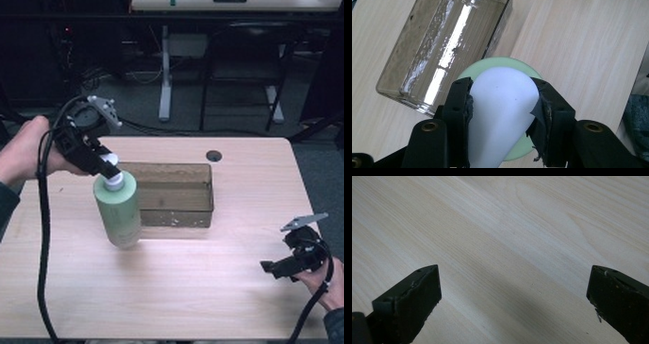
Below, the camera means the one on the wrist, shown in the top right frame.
**What's the depth to pixel (586,159)?
1) 40 millimeters
2) 63 millimeters**
2

**how far away is the bin at (441,31) from the camera in this shot
1) 417 millimeters
2) 278 millimeters
3) 626 millimeters
4) 939 millimeters**
1

**What depth does the camera see the white cap at (498,108) at?
1) 14 millimeters
2) 93 millimeters
3) 50 millimeters
4) 27 millimeters**
2

**Which is the more faraway one, pixel (426,102) or pixel (489,149)?
1) pixel (489,149)
2) pixel (426,102)**
2

**Is pixel (593,65) further away from the camera than pixel (538,140)?
1) No
2) Yes**
2

